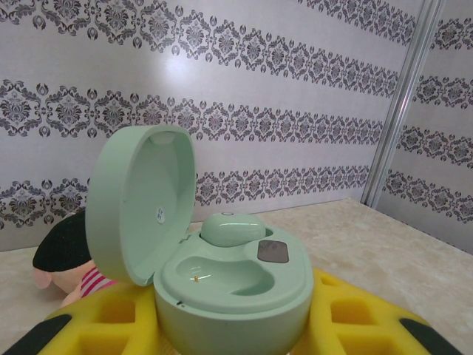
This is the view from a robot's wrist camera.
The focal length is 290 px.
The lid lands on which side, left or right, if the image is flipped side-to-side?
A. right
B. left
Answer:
A
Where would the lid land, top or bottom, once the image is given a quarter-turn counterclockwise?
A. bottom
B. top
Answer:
A
